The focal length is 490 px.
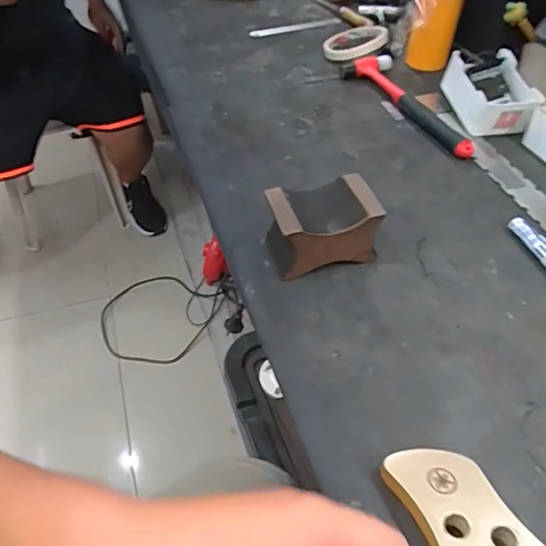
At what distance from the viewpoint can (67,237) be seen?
5.493ft

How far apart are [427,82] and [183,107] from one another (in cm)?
36.7

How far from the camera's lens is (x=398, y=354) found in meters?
0.40

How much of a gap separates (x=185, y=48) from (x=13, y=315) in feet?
3.25

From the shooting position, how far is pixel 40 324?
1.39 m

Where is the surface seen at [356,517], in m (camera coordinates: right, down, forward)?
(0.042, 0.122, 0.249)

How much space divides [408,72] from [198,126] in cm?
33.2

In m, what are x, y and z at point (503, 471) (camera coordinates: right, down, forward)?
(0.155, 0.133, 0.335)

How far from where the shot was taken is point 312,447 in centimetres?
35.2

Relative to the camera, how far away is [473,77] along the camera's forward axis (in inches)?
24.06

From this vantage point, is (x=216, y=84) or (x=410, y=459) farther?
(x=216, y=84)

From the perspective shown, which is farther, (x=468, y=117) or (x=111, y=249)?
(x=111, y=249)

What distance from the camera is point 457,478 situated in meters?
0.31

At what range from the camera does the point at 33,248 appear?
5.282ft

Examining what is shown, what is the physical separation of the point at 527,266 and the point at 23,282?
4.702 ft

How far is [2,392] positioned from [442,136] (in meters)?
1.26

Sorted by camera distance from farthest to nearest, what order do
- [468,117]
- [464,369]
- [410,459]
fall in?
[468,117]
[464,369]
[410,459]

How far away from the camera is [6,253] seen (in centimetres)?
161.7

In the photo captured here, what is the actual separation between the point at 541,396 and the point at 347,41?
23.60 inches

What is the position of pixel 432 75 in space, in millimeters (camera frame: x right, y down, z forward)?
(239, -296, 737)

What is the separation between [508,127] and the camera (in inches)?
23.81

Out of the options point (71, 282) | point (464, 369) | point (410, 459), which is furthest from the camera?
point (71, 282)

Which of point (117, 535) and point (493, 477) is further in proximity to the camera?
point (493, 477)
